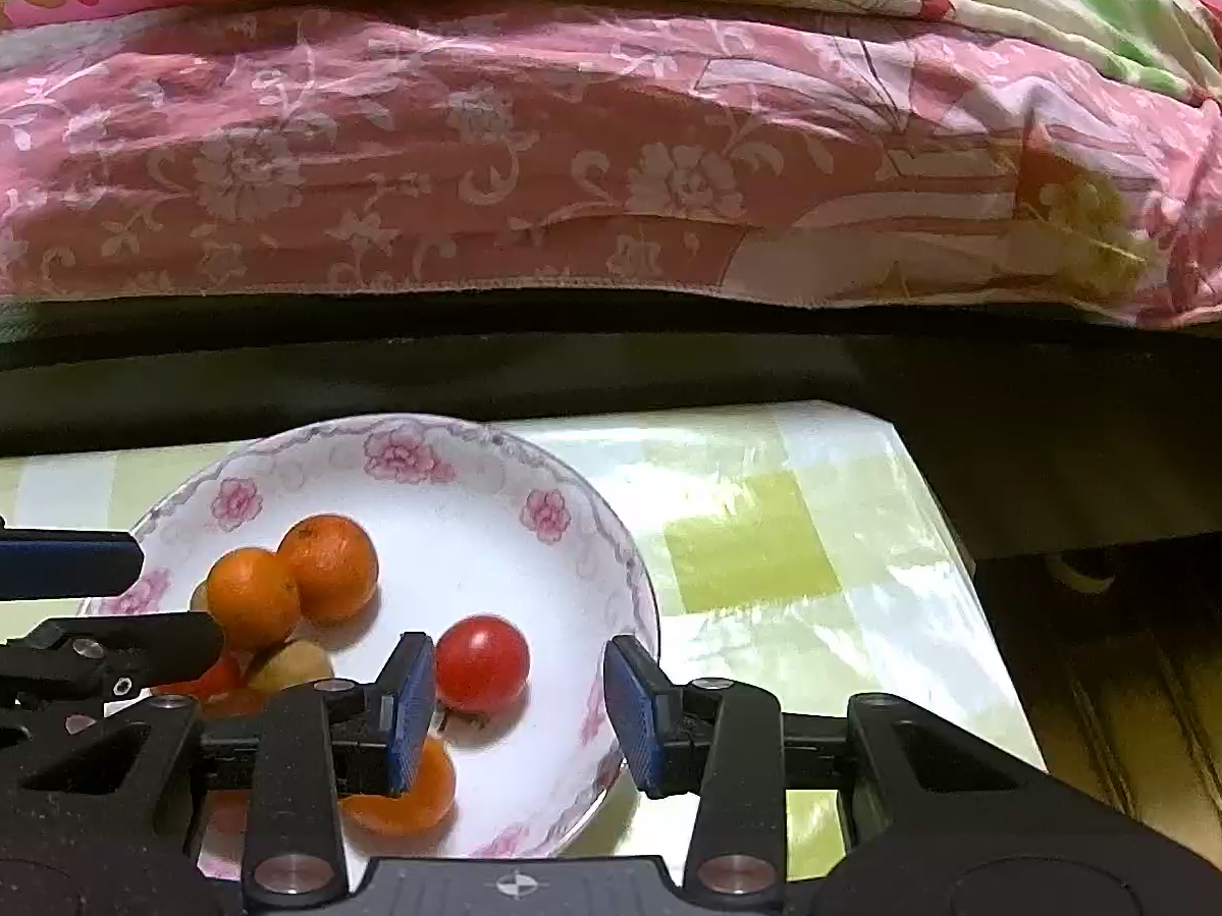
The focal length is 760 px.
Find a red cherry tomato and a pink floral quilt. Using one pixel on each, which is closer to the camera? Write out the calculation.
Red cherry tomato: pixel (479, 653), depth: about 20.5 cm
Pink floral quilt: pixel (496, 133), depth: about 25.0 cm
Comparison: 20.5 < 25.0
Closer to the camera: red cherry tomato
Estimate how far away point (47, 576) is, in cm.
16.3
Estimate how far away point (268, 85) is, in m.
0.249
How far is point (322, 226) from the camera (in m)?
0.272
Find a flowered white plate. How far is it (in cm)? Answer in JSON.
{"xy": [474, 521], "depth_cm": 26.1}
